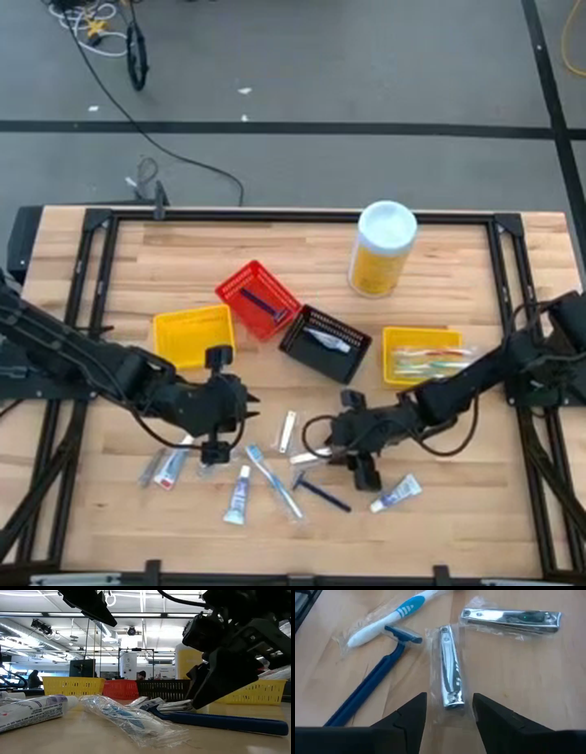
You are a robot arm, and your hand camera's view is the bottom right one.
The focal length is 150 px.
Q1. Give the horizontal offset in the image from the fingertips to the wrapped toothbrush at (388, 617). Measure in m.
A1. Around 0.064 m left.

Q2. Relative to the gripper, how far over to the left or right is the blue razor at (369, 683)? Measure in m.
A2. Roughly 0.070 m left for the blue razor at (369, 683).

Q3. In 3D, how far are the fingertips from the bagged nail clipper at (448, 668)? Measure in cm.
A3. My estimate: 2.4 cm.

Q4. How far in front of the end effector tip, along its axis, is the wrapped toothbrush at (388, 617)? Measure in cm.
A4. The wrapped toothbrush at (388, 617): 6.7 cm.

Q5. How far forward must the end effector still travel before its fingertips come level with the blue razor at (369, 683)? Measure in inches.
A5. Around 0.7 in forward.

